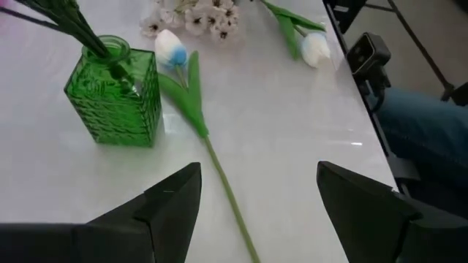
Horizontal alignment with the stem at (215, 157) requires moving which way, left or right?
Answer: Left
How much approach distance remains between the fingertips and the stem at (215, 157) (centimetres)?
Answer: 11.5 centimetres
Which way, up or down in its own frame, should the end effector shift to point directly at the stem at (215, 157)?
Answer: Down
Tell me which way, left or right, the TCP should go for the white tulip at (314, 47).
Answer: Right
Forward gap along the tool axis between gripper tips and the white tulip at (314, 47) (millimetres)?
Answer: 249 millimetres
